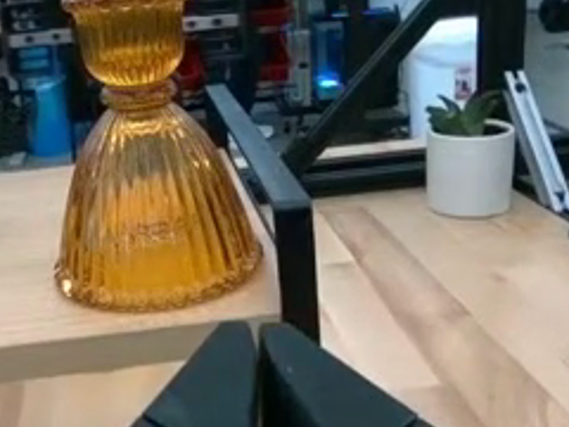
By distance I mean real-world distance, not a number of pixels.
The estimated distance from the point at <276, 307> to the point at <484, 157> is 52 cm.
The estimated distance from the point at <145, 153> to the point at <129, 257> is 3 cm.
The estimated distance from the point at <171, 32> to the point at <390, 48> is 58 cm.
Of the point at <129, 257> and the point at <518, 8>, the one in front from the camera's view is the point at <129, 257>.
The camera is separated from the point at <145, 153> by 23 cm.
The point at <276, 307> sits 22 cm from the camera.
